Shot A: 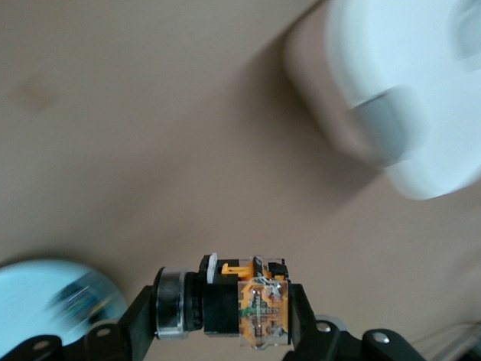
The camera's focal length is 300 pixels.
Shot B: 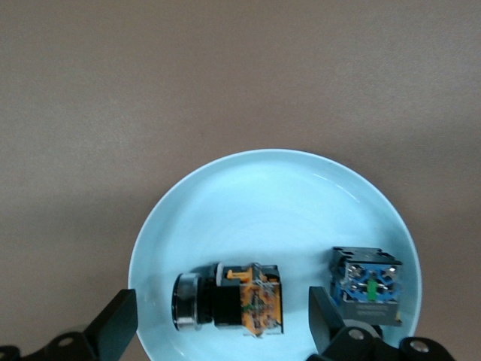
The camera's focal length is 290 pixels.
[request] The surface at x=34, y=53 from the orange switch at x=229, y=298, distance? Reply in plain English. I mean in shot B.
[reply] ~205 mm
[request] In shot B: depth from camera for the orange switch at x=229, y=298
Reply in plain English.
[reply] 175 mm, roughly.
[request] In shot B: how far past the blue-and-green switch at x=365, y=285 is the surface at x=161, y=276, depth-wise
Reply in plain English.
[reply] The gap is 29 mm.
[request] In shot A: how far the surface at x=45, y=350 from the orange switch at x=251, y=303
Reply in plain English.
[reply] Just about 80 mm.
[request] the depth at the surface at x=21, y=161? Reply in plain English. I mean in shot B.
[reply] Maybe 201 mm.
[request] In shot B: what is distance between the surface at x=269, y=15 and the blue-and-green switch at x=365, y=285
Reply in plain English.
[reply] approx 176 mm
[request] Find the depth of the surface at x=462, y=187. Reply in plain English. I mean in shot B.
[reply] It's 189 mm away.
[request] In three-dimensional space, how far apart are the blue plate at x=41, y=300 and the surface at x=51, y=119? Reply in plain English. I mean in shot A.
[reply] I get 217 mm.
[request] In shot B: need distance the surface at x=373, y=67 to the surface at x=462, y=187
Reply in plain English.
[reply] Close to 97 mm.
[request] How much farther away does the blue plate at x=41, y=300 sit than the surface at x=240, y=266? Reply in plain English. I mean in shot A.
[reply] The blue plate at x=41, y=300 sits 204 mm further back.
